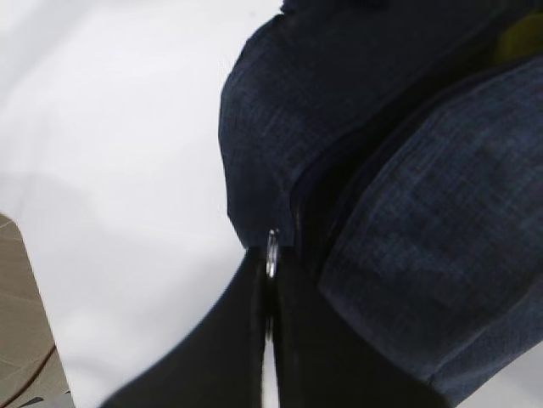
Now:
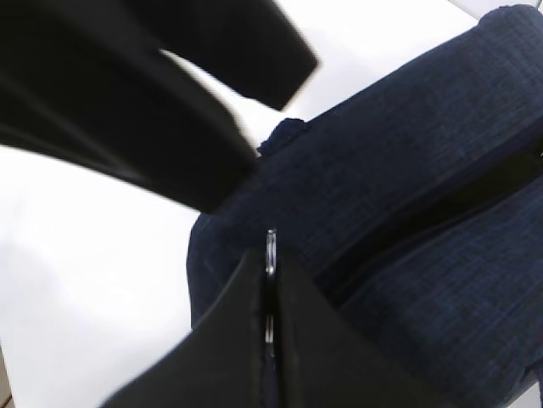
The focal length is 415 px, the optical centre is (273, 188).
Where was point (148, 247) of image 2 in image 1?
[174, 171]
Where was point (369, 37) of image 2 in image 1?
out of view
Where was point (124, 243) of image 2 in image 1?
[150, 168]
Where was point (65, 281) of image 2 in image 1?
[94, 207]
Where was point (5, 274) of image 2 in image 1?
[33, 203]
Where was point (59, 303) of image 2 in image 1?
[89, 228]
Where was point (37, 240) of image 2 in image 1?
[63, 169]
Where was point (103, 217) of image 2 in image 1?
[127, 143]
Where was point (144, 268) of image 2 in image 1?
[172, 191]
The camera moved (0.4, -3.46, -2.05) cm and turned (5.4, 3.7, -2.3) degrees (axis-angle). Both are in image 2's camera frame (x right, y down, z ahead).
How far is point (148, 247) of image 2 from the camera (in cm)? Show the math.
Same point in image 1: (174, 171)
Lens distortion: small
Corrected for the turn = (174, 171) rotated by (-5.4, -3.7, 2.3) degrees = (145, 206)
Parallax in y = 206 - 247 = -41 px
Pixels from centre = 206 - 188 = 18 px
Depth = (focal length * move down - pixels from centre * move ahead) / parallax = (415 * (-3.46) - 18 * (-2.05)) / (-41) = (-1435.9 - (-36.9)) / (-41) = -1399 / (-41) = 34.1 cm
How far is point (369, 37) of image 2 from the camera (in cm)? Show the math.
Same point in image 1: out of view, so can't triangulate
Depth ~ 48.1 cm
